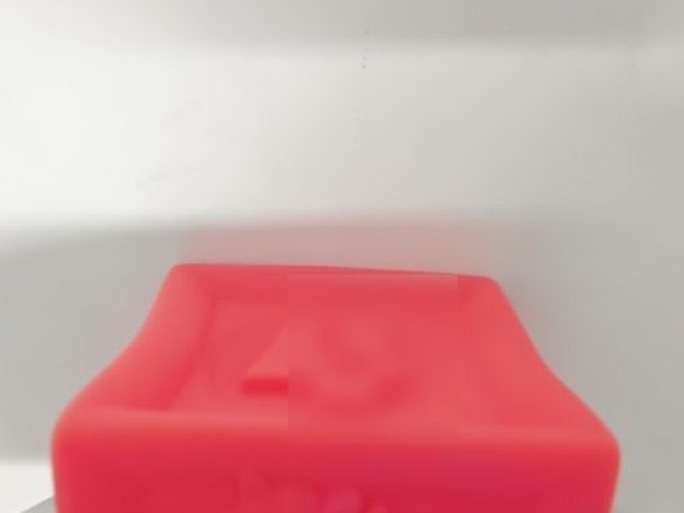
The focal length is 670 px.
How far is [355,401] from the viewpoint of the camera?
0.08 meters

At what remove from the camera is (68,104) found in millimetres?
104

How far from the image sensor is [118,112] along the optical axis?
0.10 m

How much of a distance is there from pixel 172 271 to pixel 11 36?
42 millimetres

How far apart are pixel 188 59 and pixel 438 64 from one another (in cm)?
3.7

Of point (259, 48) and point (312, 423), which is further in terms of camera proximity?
point (259, 48)

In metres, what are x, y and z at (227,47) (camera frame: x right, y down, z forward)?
(-0.017, -0.031, 0.102)

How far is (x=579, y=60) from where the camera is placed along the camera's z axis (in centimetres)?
10.2

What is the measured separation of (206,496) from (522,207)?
2.61 inches

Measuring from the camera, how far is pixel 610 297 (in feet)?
0.37

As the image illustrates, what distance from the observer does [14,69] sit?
10.3 centimetres

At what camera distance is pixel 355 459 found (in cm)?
6.7

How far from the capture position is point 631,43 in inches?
3.97

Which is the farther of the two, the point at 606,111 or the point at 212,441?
the point at 606,111

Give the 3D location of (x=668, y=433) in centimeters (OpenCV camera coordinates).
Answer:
(5.7, 3.1, 11.8)

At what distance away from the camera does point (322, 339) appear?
88 millimetres

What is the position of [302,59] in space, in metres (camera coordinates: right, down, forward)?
(-0.006, -0.030, 0.102)

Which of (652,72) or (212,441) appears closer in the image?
(212,441)

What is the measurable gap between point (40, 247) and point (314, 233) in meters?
0.04
